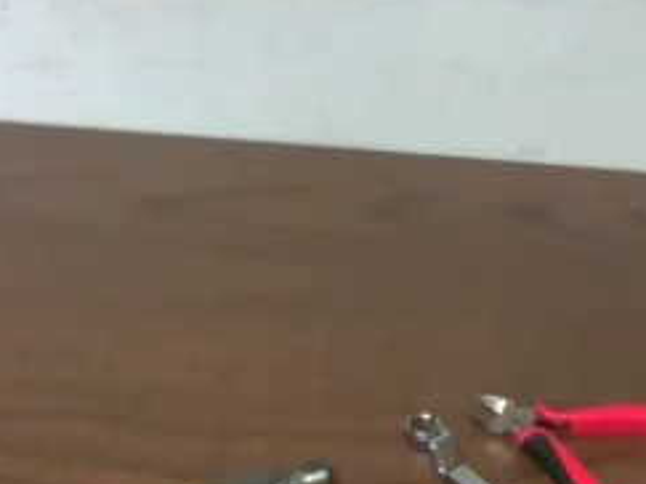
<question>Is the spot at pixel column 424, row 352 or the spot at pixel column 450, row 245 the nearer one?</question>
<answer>spot at pixel column 424, row 352</answer>
